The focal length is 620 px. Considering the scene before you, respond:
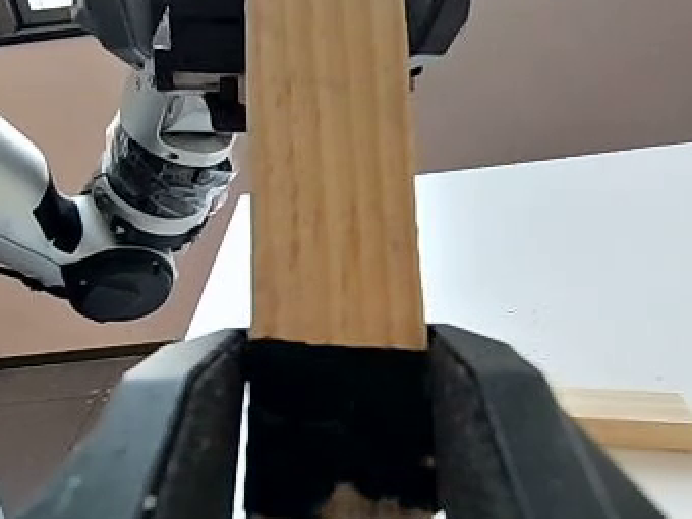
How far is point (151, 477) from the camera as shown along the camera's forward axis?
2.44 inches

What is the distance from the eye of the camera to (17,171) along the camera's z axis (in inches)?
14.76

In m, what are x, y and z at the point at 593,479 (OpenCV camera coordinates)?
(0.026, 0.023, 0.062)

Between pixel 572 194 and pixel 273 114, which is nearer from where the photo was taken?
pixel 273 114

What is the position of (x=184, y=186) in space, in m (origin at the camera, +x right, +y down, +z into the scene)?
(-0.098, -0.044, 0.383)

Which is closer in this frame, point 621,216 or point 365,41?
point 365,41

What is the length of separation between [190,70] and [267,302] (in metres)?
0.11

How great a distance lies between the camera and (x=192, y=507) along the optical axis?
0.07m

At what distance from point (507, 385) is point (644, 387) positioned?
0.39 meters

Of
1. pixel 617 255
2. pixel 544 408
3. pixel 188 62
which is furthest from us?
pixel 617 255

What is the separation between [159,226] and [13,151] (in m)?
0.09

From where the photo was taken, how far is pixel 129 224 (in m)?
0.41

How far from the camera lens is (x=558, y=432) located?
0.222 ft

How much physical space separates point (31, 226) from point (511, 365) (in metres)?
0.38

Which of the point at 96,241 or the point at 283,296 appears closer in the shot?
the point at 283,296

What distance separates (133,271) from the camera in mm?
426

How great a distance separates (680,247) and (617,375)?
214 mm

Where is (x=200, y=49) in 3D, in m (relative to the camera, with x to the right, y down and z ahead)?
(-0.043, -0.062, 0.189)

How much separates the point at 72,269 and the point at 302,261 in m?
0.35

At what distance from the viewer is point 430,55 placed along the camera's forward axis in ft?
0.51

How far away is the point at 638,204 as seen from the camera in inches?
26.37

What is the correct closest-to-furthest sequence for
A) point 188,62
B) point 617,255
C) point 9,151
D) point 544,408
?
1. point 544,408
2. point 188,62
3. point 9,151
4. point 617,255

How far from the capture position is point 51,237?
1.311 feet
